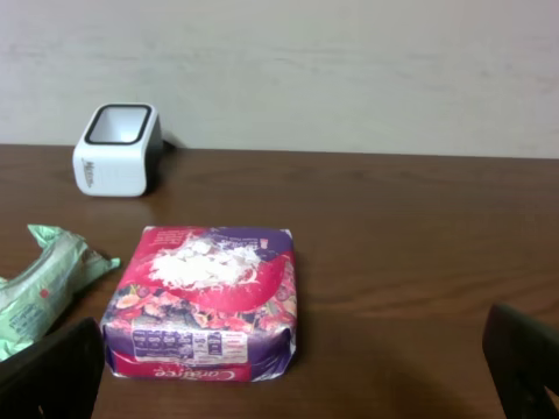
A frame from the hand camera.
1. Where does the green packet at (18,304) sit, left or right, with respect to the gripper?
Left
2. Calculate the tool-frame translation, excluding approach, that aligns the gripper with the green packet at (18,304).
Left: 0.19 metres / down: 0.10 metres
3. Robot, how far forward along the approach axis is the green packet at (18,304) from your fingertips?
0.14 metres
